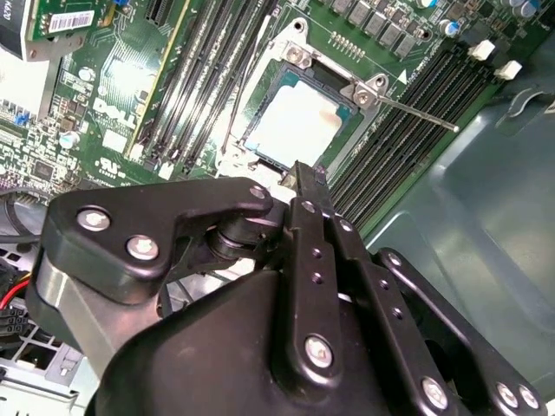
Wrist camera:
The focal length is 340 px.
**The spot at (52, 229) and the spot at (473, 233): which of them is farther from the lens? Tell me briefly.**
The spot at (473, 233), by depth.

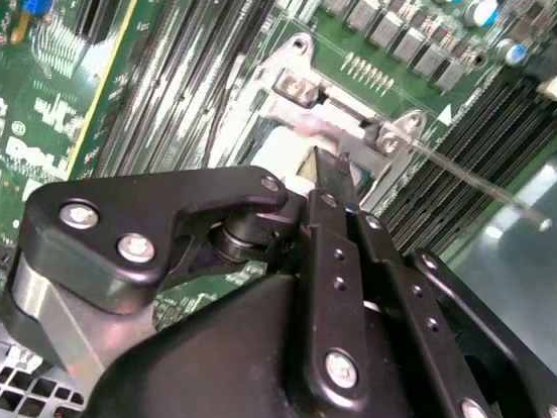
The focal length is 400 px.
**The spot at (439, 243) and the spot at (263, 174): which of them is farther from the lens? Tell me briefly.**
The spot at (439, 243), by depth.

